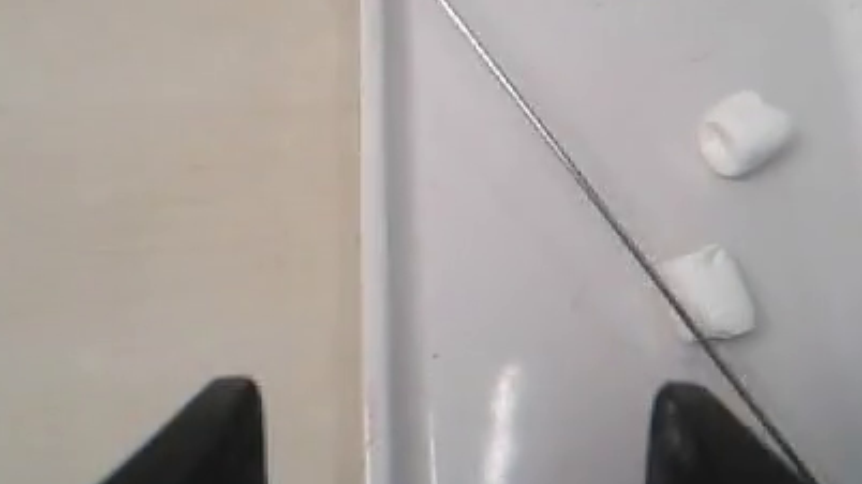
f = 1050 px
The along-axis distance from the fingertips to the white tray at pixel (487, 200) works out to 18.9 centimeters.
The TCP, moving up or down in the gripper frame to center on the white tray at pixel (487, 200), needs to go 4.5 centimeters down.
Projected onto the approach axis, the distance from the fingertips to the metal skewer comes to 21.4 centimeters.
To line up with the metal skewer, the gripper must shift right.
